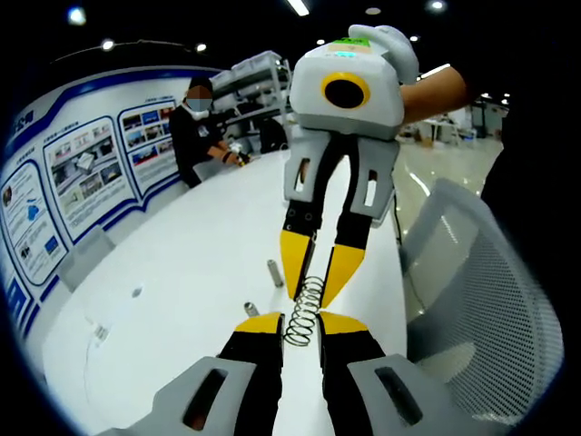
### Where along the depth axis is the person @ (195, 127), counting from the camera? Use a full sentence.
The camera is separated from the person @ (195, 127) by 1188 mm.

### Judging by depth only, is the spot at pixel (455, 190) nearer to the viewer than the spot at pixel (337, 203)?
Yep

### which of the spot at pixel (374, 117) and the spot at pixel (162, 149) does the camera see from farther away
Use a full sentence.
Out of the spot at pixel (374, 117) and the spot at pixel (162, 149), the one further from the camera is the spot at pixel (162, 149).

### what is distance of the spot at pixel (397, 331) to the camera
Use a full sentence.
In camera coordinates, the spot at pixel (397, 331) has a depth of 208 mm.

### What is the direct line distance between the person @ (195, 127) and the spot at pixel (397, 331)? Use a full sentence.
Measured point to point, the person @ (195, 127) and the spot at pixel (397, 331) are 1591 mm apart.

